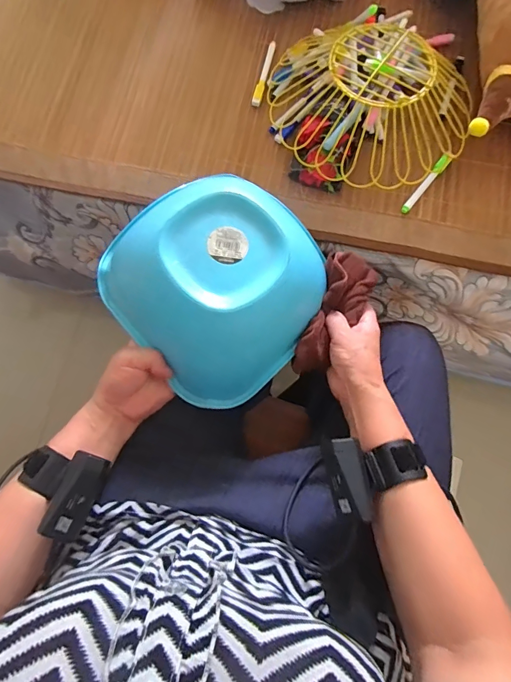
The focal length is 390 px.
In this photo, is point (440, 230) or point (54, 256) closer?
point (440, 230)

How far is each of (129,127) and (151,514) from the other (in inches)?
20.00

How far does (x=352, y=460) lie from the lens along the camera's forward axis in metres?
0.367

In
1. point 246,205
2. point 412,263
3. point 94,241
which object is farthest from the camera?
point 94,241

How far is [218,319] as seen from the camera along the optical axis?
449mm

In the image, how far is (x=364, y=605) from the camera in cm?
37.3

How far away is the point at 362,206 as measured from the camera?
52.7 cm

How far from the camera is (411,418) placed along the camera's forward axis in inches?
18.31

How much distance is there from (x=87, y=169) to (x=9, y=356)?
123.3cm

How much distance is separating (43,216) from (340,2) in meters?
0.582

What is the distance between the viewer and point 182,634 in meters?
0.215

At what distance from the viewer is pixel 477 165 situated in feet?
1.740

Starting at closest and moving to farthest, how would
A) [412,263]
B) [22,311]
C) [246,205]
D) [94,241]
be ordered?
[246,205] → [412,263] → [94,241] → [22,311]

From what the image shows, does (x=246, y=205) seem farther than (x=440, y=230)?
No

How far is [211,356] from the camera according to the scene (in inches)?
17.94

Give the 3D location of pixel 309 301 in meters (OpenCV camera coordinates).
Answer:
(0.063, -0.049, 0.454)

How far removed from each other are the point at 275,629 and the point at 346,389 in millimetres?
239

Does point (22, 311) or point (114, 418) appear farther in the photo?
point (22, 311)

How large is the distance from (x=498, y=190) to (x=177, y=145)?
46.1 centimetres

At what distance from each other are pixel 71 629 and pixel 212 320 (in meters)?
0.295

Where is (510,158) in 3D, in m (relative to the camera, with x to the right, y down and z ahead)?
(0.364, -0.262, 0.533)

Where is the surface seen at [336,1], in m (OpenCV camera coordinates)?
(0.130, -0.545, 0.565)

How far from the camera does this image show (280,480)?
1.429 feet
